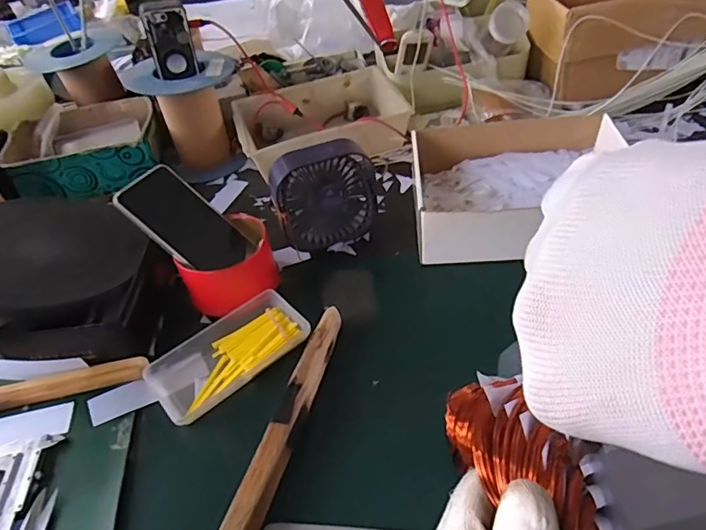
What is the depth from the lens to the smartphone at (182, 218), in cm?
54.6
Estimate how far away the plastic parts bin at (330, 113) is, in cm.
76.3
